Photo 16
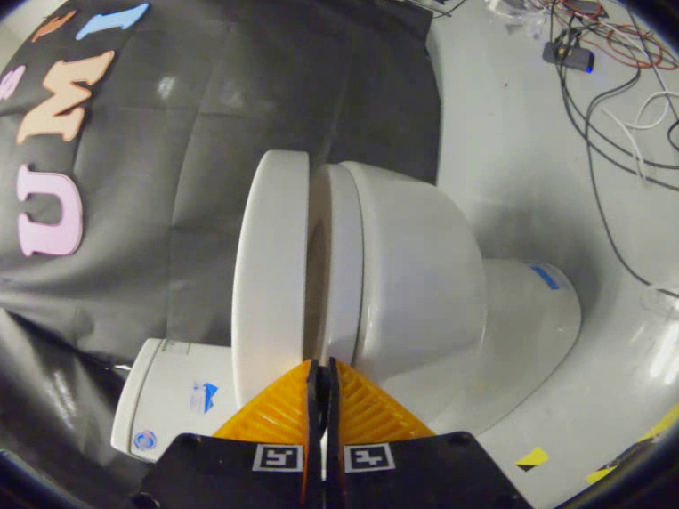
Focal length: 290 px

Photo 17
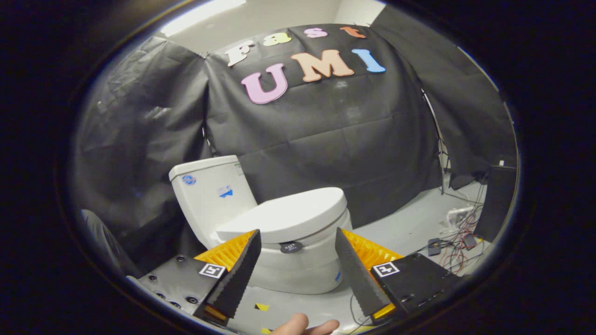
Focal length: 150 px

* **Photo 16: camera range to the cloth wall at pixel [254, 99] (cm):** 57.4
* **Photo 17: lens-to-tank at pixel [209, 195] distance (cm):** 48.5
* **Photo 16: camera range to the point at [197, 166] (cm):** 59.2
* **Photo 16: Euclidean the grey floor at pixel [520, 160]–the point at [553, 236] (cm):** 19.1
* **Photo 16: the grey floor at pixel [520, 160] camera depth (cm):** 46.7
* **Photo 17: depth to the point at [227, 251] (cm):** 9.5
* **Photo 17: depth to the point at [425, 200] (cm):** 77.7
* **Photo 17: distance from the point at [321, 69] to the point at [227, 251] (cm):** 99.2
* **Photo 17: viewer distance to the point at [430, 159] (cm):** 74.9
